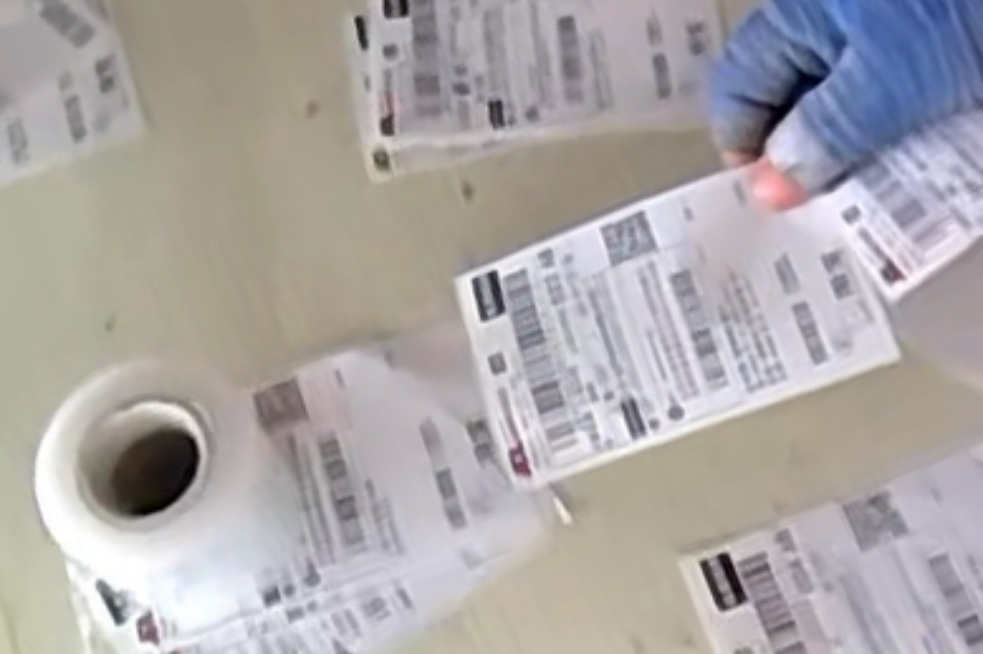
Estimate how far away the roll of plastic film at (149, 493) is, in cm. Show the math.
Edges: (174, 362), (176, 625)
Real size: about 7.9 cm
Size in the image = sqrt((176 - 174)^2 + (625 - 362)^2) = 263 px
Focal length: about 1530 px
Distance = focal length * real size / size in the image = 1530 * 7.9 / 263 = 46.0 cm
